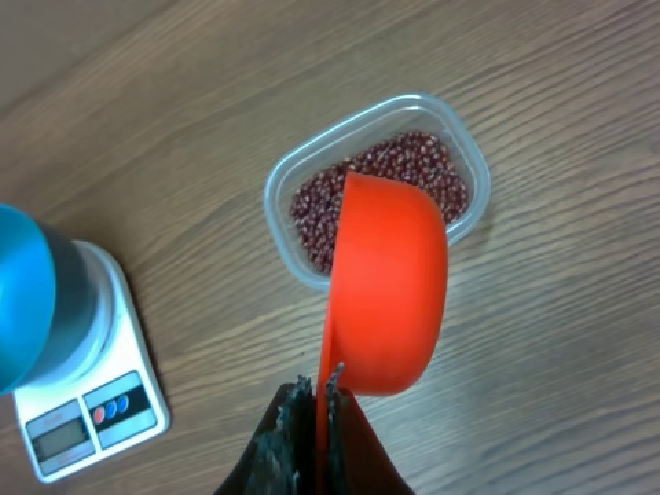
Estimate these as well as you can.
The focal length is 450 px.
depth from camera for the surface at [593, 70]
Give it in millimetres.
Approx. 364 mm
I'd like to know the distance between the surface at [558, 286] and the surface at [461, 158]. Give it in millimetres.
Approx. 125 mm
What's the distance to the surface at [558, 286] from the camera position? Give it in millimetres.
Approx. 345 mm
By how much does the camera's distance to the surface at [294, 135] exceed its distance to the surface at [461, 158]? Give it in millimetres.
Approx. 82 mm
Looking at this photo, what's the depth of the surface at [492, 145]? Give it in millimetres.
Approx. 376 mm
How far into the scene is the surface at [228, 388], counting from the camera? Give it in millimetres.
Approx. 406 mm
